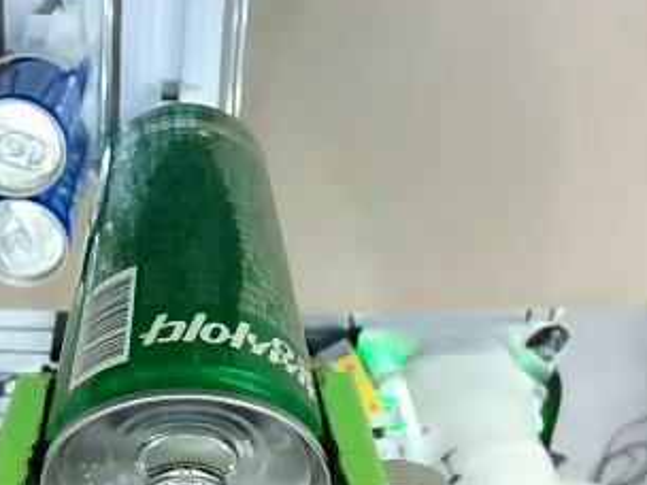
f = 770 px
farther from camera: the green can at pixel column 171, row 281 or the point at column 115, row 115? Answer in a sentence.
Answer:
The more distant is the point at column 115, row 115.
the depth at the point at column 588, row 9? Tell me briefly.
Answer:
About 0.521m.
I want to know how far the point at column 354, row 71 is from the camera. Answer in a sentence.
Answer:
It's 0.513m away.
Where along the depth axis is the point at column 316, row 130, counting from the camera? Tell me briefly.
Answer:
Estimated at 0.530m.
